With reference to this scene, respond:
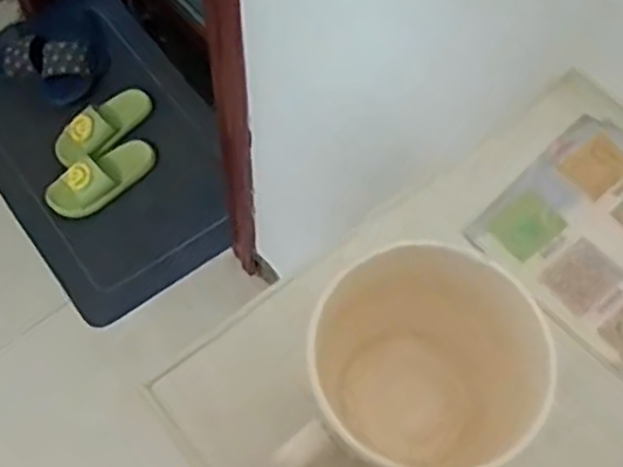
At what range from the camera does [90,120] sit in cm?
158.8

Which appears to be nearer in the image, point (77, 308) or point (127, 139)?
point (77, 308)

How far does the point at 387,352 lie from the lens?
41.0 cm

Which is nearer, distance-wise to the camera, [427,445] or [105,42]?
[427,445]

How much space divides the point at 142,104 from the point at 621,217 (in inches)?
51.51

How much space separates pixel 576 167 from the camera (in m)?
0.49

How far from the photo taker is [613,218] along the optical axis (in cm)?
47.4

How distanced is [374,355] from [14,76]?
1464 millimetres

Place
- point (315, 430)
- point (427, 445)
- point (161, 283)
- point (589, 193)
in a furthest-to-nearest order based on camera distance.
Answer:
point (161, 283) → point (589, 193) → point (427, 445) → point (315, 430)

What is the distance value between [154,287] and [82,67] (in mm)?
528

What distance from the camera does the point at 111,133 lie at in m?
1.61

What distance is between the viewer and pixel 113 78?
5.424 feet

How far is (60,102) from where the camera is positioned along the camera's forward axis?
64.64 inches

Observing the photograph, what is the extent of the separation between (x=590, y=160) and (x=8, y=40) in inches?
63.33

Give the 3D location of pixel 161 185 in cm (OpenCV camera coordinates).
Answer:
(-32.7, -10.6, 166.7)

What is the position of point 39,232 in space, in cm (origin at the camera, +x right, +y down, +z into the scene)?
(-54.5, -0.1, 151.6)

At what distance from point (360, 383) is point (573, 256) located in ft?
0.50

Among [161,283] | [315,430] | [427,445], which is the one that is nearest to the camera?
[315,430]

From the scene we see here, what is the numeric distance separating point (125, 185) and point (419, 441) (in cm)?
128.1

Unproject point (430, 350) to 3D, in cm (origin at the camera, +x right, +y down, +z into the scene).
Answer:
(6.2, 6.1, 40.5)

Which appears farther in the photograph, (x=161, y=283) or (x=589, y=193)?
(x=161, y=283)

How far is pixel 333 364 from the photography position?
1.362 ft

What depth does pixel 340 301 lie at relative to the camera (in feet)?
1.34
